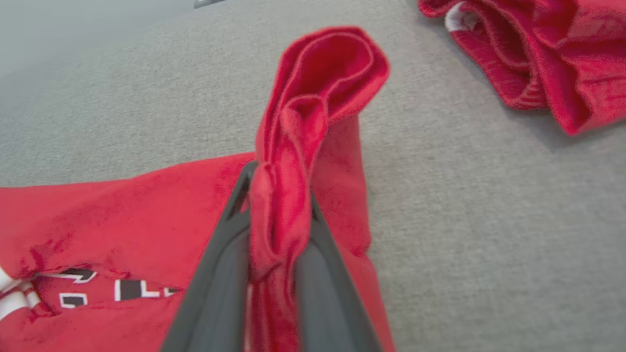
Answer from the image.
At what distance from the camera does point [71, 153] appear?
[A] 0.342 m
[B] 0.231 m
B
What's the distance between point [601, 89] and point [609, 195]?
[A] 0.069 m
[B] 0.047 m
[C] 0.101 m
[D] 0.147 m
B
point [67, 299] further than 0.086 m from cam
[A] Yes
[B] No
A
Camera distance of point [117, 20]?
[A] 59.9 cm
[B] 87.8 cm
A
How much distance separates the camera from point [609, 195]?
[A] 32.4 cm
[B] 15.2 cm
B
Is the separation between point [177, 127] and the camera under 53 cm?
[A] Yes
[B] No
A
